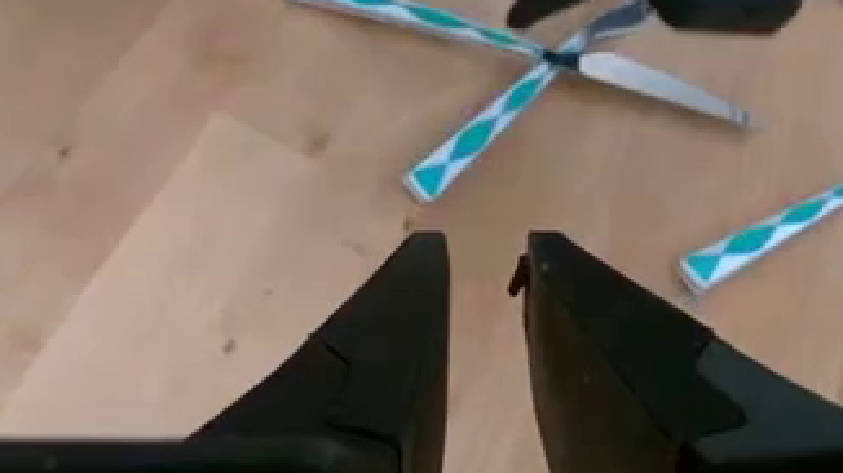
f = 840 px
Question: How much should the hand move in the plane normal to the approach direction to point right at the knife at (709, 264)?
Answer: Right 0.113 metres / down 0.117 metres

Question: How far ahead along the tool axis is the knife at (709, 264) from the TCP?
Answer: Approx. 0.214 metres

